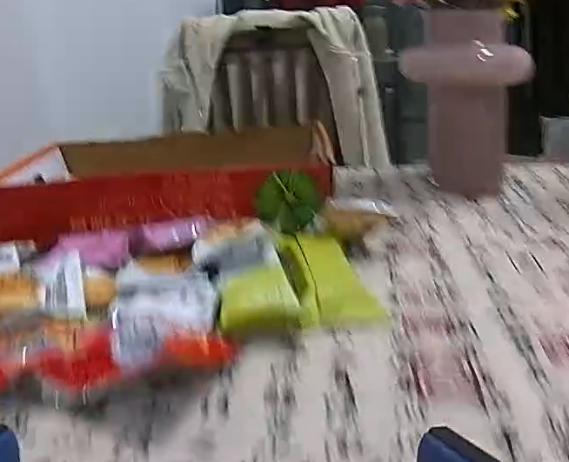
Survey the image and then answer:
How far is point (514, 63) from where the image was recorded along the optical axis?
62.5 centimetres

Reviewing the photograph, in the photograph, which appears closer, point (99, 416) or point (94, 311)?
point (99, 416)

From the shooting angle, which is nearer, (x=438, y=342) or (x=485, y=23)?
(x=438, y=342)

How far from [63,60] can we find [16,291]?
1.749 metres

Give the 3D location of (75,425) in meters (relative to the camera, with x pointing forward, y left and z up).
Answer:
(0.299, 0.103, -0.096)

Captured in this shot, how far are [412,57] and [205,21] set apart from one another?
0.909 m

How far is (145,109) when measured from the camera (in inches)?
80.32

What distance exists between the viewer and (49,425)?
30.0 centimetres

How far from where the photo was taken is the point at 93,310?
0.408m

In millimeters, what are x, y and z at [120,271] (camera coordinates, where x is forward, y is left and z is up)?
(465, 120, -30)

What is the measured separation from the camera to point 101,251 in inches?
19.56

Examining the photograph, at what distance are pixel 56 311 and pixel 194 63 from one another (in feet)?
3.896

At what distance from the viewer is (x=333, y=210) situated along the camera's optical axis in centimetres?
49.8

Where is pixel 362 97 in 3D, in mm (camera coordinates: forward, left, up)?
(1461, -181, 306)

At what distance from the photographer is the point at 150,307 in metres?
0.397

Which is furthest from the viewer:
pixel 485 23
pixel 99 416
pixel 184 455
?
pixel 485 23

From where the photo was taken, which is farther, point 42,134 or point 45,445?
point 42,134

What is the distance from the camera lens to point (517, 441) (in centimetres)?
27.0

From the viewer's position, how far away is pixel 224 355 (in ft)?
1.054

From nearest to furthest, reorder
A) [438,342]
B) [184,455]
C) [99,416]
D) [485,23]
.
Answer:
[184,455], [99,416], [438,342], [485,23]

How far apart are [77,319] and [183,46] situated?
47.99 inches

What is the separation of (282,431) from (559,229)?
0.374 meters

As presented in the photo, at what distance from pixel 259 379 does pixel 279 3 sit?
141.9cm
